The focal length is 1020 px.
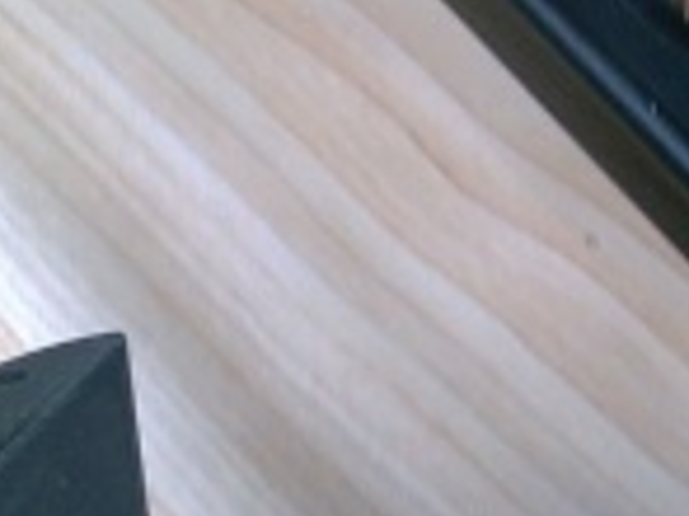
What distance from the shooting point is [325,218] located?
0.16 metres

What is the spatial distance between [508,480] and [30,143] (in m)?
0.09

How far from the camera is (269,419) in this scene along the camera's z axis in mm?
144

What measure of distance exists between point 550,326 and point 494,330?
0.033 feet

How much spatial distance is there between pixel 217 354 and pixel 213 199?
0.082 feet

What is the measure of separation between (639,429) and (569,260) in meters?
0.03

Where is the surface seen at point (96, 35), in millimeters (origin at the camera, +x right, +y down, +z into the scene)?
(-38, -35, 168)

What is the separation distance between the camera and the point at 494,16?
18.8cm

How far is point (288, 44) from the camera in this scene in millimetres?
176

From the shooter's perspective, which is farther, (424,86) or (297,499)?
(424,86)

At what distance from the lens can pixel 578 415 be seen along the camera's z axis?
156 millimetres

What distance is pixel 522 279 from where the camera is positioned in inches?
6.50

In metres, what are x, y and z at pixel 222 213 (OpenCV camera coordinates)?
(-0.017, -0.007, 0.158)

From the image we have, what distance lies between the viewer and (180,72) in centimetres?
16.9

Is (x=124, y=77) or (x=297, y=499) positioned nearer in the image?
(x=297, y=499)

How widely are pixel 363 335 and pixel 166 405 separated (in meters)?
0.03

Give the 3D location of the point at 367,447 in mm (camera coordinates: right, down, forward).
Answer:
(4, 27, 146)

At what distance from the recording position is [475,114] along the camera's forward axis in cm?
17.9

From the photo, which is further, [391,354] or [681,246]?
[681,246]

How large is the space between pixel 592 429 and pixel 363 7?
0.09 m

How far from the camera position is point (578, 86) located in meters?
0.18
